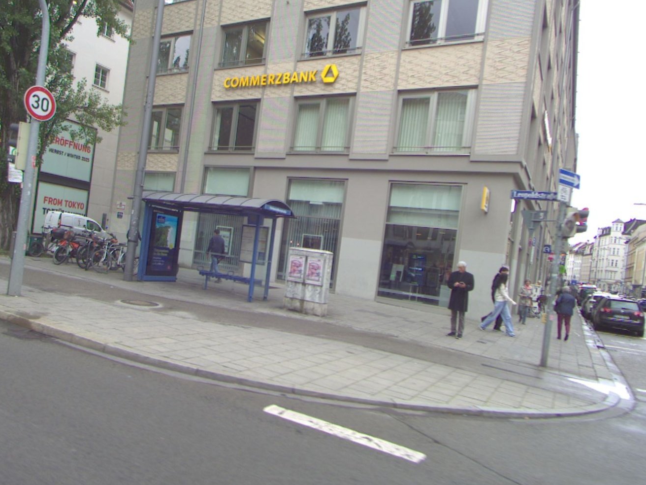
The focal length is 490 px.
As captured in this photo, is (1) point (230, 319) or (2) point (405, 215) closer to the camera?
(1) point (230, 319)

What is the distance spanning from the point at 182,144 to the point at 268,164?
4908mm

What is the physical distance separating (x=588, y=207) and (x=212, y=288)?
10002 mm

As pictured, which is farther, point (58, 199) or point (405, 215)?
point (58, 199)

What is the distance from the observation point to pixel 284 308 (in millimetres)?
12356

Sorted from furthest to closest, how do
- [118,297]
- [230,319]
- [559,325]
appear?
[559,325]
[118,297]
[230,319]

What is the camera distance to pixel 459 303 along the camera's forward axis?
12.0 meters

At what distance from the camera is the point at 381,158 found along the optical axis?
702 inches

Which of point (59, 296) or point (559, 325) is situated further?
point (559, 325)

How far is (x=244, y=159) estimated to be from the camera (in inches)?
808

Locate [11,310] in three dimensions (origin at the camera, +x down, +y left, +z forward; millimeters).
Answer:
(1006, 4769, 7032)

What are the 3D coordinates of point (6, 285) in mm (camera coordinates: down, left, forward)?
(866, 6706, 9708)

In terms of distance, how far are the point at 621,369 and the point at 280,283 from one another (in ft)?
38.4

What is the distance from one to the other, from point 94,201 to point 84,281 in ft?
74.3

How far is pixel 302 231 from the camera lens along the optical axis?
65.3 feet

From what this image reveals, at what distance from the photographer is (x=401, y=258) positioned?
79.1 ft

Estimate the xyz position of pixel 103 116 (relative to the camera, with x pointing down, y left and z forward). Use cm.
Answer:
(-479, 867, 1854)

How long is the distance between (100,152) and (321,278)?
26.5 metres

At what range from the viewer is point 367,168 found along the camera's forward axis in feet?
59.4

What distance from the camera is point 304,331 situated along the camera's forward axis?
9.53 m

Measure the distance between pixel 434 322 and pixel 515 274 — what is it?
6880 mm

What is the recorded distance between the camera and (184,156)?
22.1m

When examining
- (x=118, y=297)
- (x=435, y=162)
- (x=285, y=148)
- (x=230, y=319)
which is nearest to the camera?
(x=230, y=319)
